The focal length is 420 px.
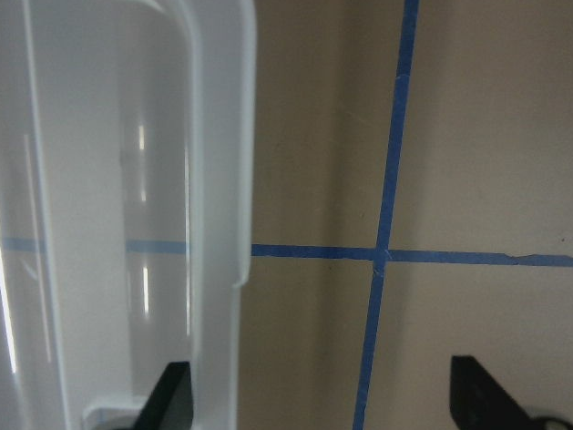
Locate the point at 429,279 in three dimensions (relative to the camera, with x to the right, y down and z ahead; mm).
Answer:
(118, 53, 349)

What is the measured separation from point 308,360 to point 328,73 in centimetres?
23.5

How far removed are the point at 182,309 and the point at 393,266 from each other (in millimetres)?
174

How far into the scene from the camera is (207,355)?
358 mm

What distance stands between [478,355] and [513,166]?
0.552 feet

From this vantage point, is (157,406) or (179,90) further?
(179,90)

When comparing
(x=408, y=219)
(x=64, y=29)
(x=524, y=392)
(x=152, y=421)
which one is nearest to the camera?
(x=152, y=421)

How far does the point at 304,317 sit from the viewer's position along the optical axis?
35.3cm

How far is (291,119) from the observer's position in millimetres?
308

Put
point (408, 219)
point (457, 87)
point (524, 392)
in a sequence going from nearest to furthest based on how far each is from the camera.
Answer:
point (457, 87) → point (408, 219) → point (524, 392)

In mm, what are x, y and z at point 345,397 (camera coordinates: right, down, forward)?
(53, 163, 378)

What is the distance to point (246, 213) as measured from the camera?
1.068 feet

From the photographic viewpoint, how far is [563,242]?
34.6 cm

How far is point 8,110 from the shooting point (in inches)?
11.62

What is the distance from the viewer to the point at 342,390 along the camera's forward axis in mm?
375

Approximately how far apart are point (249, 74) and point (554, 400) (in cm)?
39.7

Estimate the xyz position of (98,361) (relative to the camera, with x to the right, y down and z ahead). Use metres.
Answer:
(-0.157, 0.122, 0.354)

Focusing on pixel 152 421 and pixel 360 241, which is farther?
pixel 360 241

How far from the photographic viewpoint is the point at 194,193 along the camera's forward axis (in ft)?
1.046

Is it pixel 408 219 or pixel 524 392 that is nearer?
pixel 408 219

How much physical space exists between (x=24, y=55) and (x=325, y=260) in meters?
0.260

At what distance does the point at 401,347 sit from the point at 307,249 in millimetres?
124

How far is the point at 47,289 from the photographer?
33.4 cm
